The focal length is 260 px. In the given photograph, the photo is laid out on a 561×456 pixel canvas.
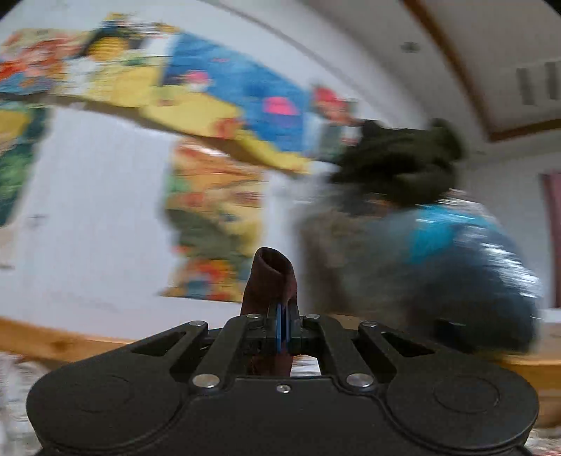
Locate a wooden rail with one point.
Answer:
[53,342]

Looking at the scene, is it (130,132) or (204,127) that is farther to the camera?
(204,127)

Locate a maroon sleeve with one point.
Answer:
(272, 284)

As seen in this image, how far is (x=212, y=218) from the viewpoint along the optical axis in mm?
598

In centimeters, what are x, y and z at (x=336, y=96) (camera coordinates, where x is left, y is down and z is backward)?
(-21.8, -60.5, -96.1)

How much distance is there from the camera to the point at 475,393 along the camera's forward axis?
0.04m

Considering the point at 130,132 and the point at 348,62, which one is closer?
the point at 130,132

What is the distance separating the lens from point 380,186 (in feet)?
1.87

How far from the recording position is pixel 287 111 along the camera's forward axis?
0.77m

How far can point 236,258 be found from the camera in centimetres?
62.7

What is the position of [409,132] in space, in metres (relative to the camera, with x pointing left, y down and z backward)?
(-0.319, -0.280, -0.573)

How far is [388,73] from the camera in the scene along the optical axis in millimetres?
1385

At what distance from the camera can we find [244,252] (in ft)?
2.10

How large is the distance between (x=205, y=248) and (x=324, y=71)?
901 mm

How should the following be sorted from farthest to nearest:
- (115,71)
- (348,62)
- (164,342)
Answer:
(348,62), (115,71), (164,342)

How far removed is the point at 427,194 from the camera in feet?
1.69

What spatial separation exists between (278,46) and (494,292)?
1.02 meters

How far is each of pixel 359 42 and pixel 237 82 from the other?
1.14 metres

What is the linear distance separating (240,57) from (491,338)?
967 millimetres
